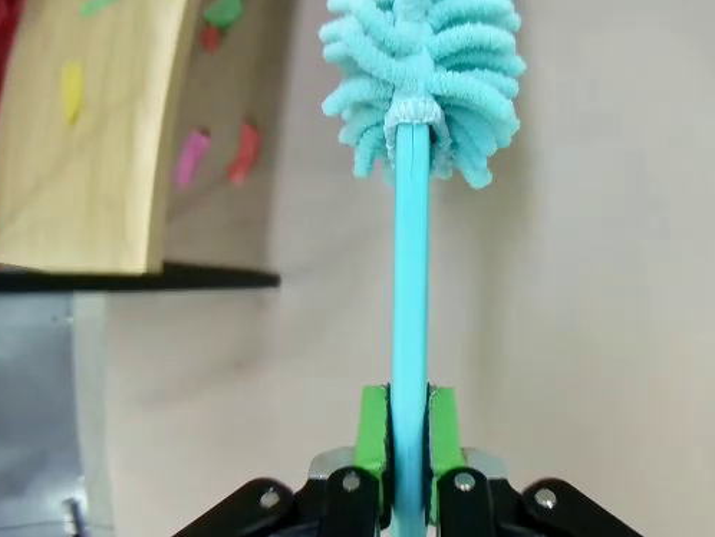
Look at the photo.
which farther pixel (x=445, y=534) vs pixel (x=493, y=292): pixel (x=493, y=292)
estimated depth of pixel (x=270, y=491): 99 millimeters
depth at pixel (x=111, y=510): 506 millimeters
front-most of pixel (x=573, y=498), pixel (x=26, y=346): pixel (x=573, y=498)
spatial distance pixel (x=270, y=491) to pixel (x=573, y=498): 62 millimeters
